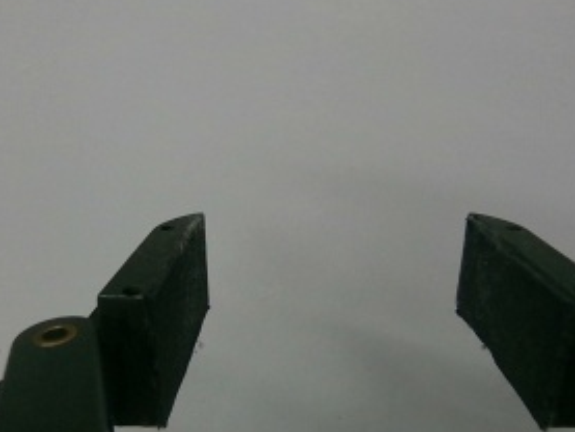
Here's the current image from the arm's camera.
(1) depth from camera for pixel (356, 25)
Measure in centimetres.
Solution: I'd say 24.5 centimetres.
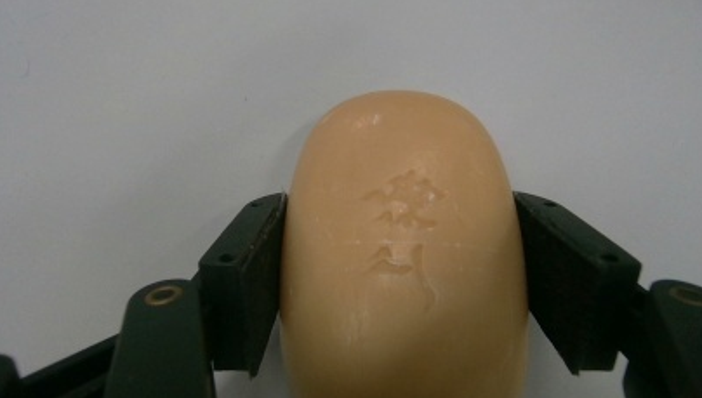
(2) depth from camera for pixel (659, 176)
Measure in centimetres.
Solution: I'd say 11.3 centimetres.
